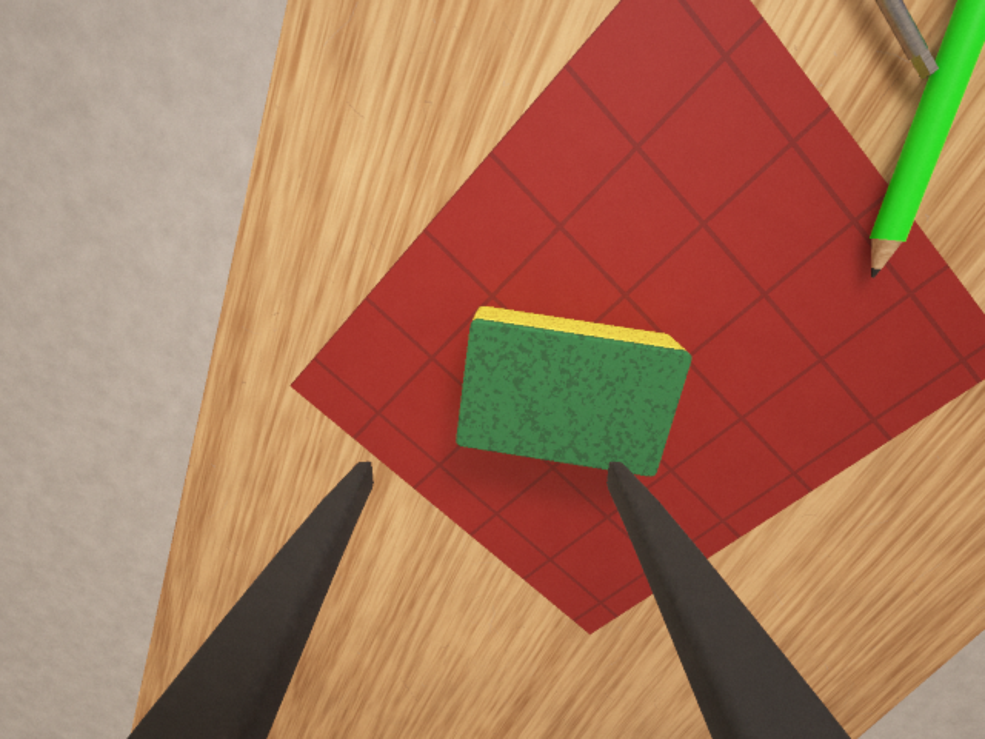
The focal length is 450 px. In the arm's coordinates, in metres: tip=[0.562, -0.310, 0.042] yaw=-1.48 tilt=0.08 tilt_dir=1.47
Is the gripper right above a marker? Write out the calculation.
Marker: at (928, 130)
Spot straight below the gripper: (507, 355)
Gap right in the picture ≈ 0.177 m
Gap up in the picture ≈ 0.098 m
Picture right, in the arm's axes = (cos(yaw), sin(yaw)) = (cos(-1.48), sin(-1.48)) = (0.091, -0.996)
Picture up, in the arm's axes = (-sin(yaw), cos(yaw)) = (0.996, 0.091)
Move = gap right × picture right + gap up × picture up = 0.177 × (0.091, -0.996) + 0.098 × (0.996, 0.091) = (0.114, -0.167) m
New position = tip + move = (0.562, -0.310) + (0.114, -0.167) = (0.676, -0.477) m
Length of the move = √(0.114² + (-0.167)²) = 0.202 m
Lined up (within 0.02 m)? 0.202 ≥ 0.02, so no
